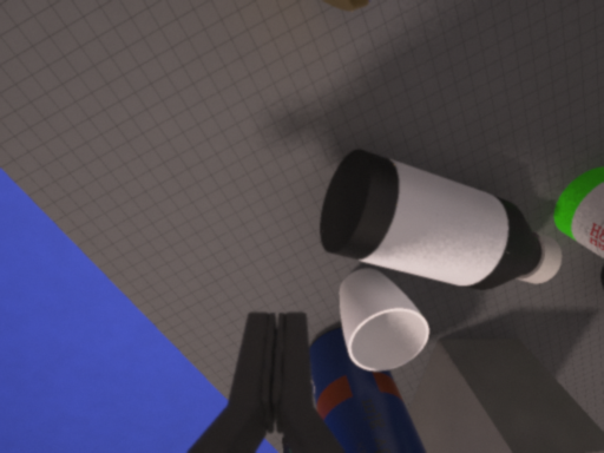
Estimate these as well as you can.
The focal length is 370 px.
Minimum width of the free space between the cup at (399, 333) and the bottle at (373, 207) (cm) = 1.5
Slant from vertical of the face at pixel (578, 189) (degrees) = 0
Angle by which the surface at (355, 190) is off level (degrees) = 90
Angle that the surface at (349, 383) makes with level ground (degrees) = 90
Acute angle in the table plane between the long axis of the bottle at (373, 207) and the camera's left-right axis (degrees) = 21
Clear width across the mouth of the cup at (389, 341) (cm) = 4.4
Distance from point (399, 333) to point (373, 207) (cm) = 10.8
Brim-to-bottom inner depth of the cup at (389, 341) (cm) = 4.0
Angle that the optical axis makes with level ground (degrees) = 60
